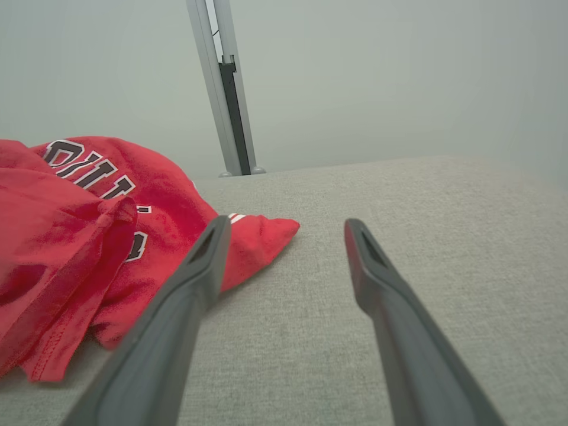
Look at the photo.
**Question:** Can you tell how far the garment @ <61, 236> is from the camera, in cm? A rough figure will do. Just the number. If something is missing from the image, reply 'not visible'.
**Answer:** 18

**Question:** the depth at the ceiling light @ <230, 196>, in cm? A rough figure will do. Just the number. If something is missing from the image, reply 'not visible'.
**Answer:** not visible

